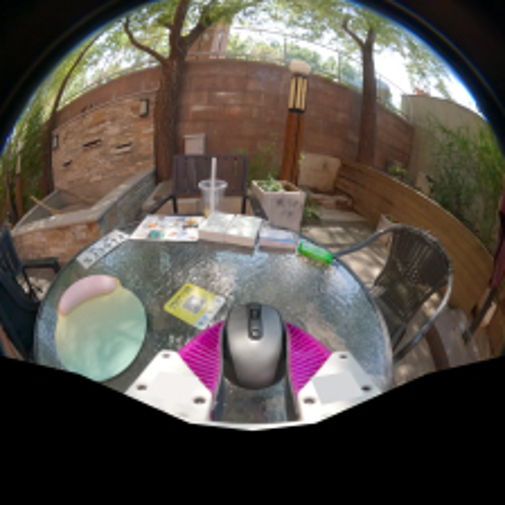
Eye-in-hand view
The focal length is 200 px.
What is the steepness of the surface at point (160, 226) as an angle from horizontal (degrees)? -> approximately 1 degree
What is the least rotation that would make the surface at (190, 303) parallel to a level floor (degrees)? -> approximately 1 degree
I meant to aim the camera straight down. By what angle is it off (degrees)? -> approximately 56 degrees
